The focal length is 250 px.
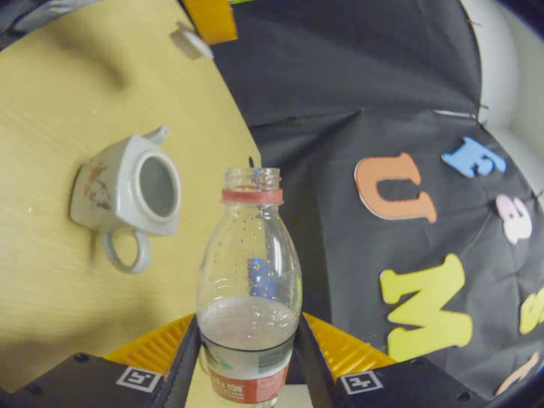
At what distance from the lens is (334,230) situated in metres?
0.785

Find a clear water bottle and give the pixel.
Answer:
[248, 267]

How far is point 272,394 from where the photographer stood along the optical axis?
0.115 metres

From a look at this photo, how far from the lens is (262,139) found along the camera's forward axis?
0.917m

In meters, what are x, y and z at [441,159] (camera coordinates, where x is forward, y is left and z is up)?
(0.810, -0.684, 0.221)

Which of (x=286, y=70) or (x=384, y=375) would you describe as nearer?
(x=384, y=375)

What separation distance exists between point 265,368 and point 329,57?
4.287 feet

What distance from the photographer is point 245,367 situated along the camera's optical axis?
0.104m

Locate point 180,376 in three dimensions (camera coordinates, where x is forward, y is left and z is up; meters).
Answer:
(0.071, 0.036, -0.079)

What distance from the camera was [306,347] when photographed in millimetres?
108

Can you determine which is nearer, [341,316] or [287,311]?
[287,311]

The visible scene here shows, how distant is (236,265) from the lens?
0.362ft

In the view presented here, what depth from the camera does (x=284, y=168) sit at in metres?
0.883

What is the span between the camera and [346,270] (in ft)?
2.374

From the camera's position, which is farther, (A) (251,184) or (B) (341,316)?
(B) (341,316)

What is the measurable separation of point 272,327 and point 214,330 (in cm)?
3.0

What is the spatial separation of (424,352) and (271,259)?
73.2cm

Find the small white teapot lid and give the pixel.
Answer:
[202,46]

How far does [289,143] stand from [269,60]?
543 millimetres
